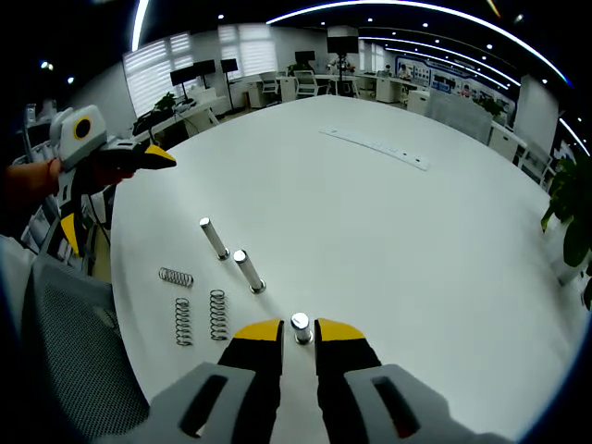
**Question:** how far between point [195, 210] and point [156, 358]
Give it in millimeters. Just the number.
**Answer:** 236

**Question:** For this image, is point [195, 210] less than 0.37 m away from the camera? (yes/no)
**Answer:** yes

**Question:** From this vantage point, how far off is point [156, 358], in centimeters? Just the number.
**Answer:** 13.3

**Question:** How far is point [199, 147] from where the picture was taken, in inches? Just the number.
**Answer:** 20.2

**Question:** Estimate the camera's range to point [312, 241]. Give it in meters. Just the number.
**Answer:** 0.231

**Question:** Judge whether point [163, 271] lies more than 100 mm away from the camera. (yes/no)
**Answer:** yes

